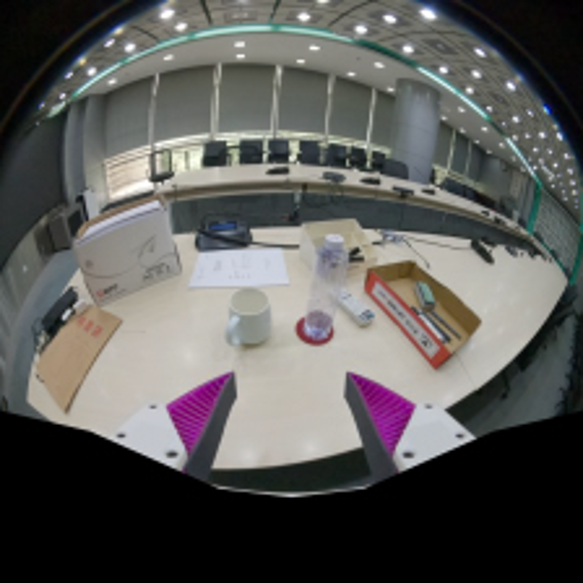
> Seen from the camera, which is farther off, the white box seen at 126,253 or the pale mug? Return JSON.
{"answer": "white box"}
> Seen from the camera, which is farther off, the open cardboard box seen at 425,311 or the pink coaster? Return JSON.
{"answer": "open cardboard box"}
> Looking at the pale mug, how wide is it in centimeters? Return JSON.
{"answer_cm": 7.6}
> Tell me the distance from the viewpoint to the beige table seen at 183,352. Measure in centimeters. Return JSON.
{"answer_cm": 44.4}
> real length of the pale mug in centimeters? Return JSON.
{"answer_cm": 11.3}
